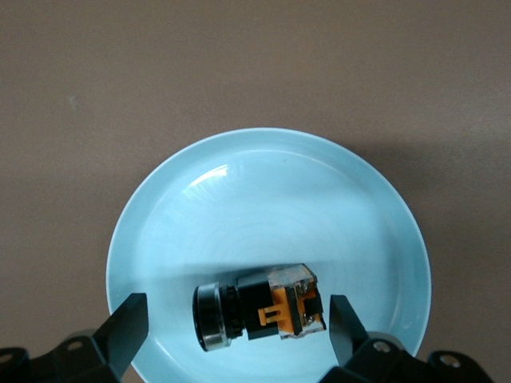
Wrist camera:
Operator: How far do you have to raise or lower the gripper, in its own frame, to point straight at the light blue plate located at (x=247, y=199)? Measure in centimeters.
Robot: up by 6
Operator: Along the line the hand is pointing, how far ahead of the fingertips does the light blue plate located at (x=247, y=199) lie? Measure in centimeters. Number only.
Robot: 2
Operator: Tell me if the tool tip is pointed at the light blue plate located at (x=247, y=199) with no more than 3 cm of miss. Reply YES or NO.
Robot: NO
